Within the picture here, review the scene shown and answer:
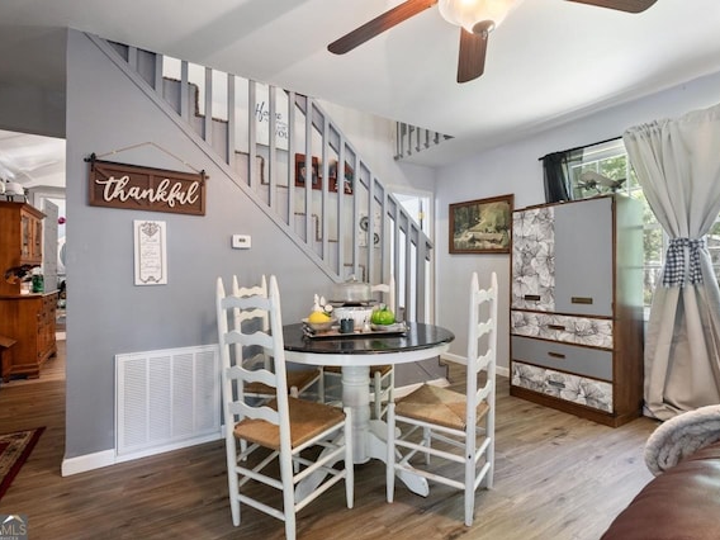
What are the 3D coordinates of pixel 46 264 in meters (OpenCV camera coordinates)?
(-4.51, -0.08, 5.35)

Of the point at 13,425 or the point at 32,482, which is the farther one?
the point at 13,425

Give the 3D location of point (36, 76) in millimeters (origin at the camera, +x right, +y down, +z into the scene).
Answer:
(-2445, -1460, 2813)

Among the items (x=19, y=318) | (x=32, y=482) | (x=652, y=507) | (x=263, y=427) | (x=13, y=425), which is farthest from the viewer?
(x=19, y=318)

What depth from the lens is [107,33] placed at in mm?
2195

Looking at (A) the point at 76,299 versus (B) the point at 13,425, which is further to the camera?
(B) the point at 13,425

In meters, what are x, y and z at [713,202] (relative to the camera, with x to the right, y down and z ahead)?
(2.45, -0.47, 2.67)

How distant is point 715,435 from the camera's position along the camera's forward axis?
0.94m

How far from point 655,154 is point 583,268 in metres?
0.99

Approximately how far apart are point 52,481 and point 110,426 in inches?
13.8

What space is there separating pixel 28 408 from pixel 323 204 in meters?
2.97

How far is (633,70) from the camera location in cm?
262

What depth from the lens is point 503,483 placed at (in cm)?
207

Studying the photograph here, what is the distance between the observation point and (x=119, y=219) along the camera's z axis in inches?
90.1

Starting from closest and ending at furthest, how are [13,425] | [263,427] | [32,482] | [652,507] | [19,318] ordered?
[652,507] < [263,427] < [32,482] < [13,425] < [19,318]

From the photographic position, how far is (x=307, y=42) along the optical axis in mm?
2313

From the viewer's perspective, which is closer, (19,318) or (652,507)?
(652,507)

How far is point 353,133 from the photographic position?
4528mm

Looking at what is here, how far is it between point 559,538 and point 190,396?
2180 mm

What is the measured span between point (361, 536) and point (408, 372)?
75.1 inches

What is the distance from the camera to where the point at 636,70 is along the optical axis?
262 cm

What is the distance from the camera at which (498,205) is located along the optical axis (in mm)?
4192

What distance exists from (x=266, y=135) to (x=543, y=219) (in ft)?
9.70
